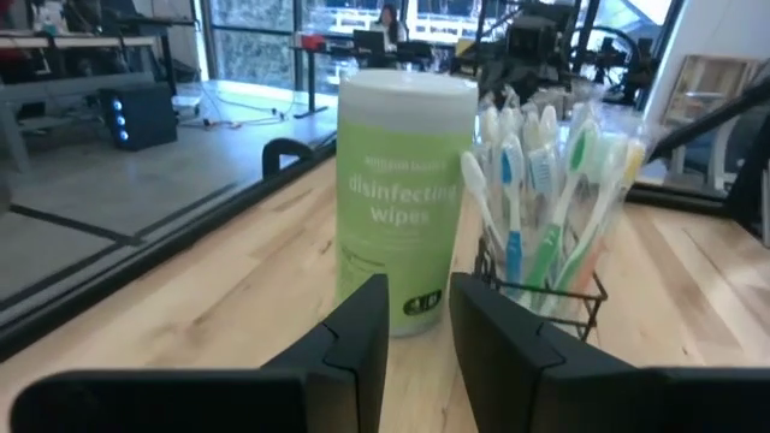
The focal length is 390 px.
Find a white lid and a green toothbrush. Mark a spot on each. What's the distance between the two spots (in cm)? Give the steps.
White lid: pixel (407, 101), depth: about 25.5 cm
Green toothbrush: pixel (549, 248), depth: about 25.1 cm
Offset across the image: about 13.3 cm
Depth offset = 25.5 - 25.1 = 0.4 cm
Straight-line distance = sqrt(offset across the image^2 + depth offset^2) = sqrt(13.3^2 + 0.4^2) = 13.3 cm
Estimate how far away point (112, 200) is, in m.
2.463
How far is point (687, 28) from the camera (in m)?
3.465
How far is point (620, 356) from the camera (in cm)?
34.2
